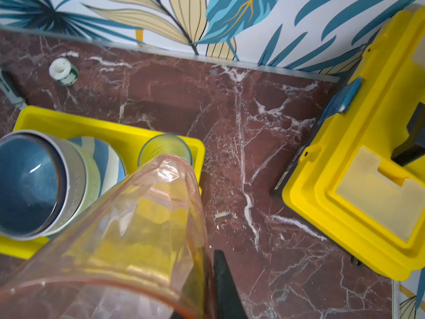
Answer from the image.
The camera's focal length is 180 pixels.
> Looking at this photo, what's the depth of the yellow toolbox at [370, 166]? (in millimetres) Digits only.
237
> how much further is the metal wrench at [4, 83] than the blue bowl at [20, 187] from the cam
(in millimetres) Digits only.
140
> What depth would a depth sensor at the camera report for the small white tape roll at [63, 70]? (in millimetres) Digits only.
427
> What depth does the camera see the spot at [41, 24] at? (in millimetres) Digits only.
478
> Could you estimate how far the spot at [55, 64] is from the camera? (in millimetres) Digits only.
429
